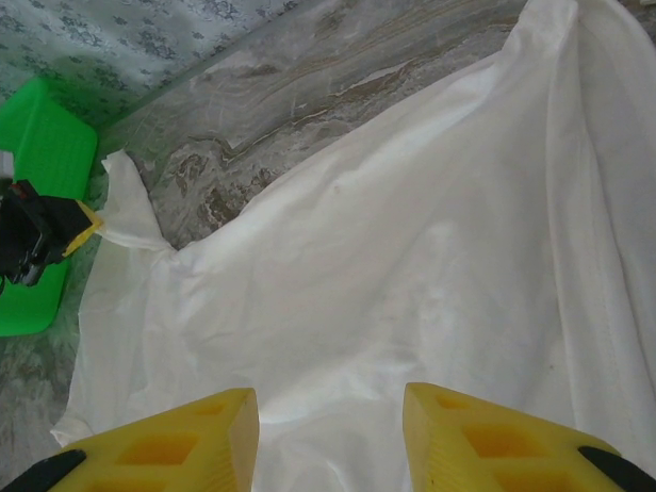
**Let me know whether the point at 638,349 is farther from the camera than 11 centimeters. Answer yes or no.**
yes

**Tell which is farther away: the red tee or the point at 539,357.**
I don't see a red tee.

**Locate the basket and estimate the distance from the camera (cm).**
32,151, 52.3 centimeters

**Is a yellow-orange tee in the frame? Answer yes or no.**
no

